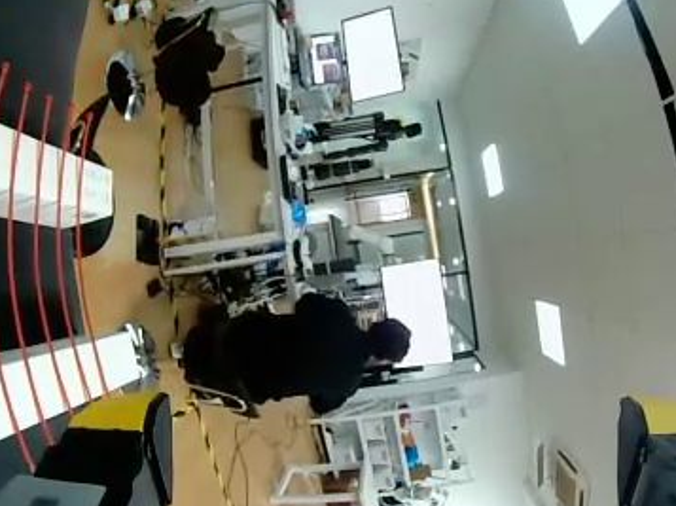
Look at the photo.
(1) Camera-to-surface at (502, 451) range? Report lengths in m.
Solution: 4.39 m
(2) What's the distance to the surface at (328, 438) from the camera position? Report lengths in m.
Solution: 4.37 m
(3) Let me know the depth of the surface at (536, 65). Report lengths in m.
Solution: 2.73 m
(4) Distance of the surface at (536, 65) relative to the surface at (328, 438)? Report lengths in m.
Solution: 4.45 m
(5) Report the depth value at the surface at (551, 317). Report lengths in m.
Solution: 3.35 m
(6) What's the distance from my viewpoint to the surface at (483, 472)? Report lengths in m.
Solution: 4.40 m
